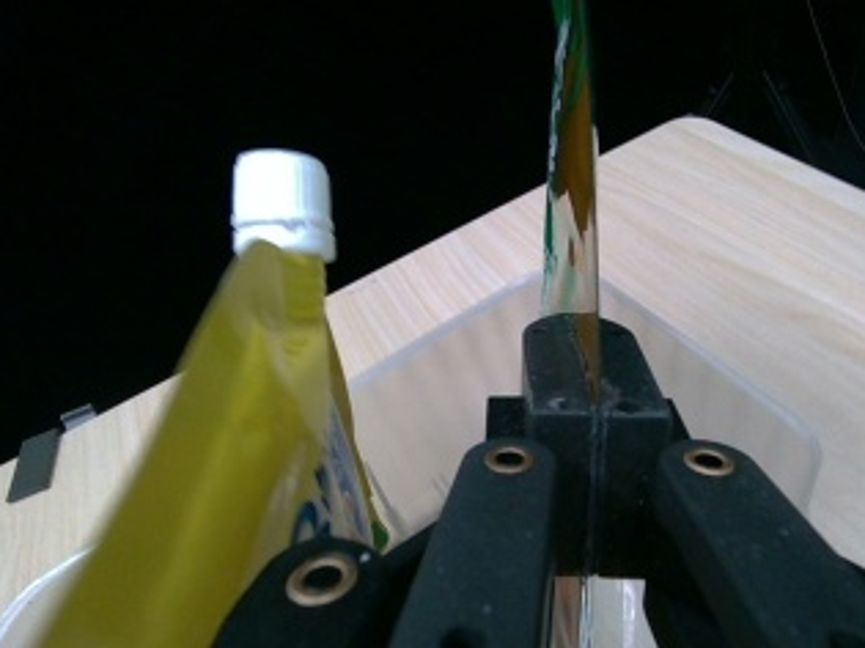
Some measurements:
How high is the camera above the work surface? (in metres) 0.255
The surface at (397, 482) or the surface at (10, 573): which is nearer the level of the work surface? surface at (10, 573)
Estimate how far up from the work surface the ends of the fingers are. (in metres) 0.169
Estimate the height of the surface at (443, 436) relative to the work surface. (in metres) 0.038
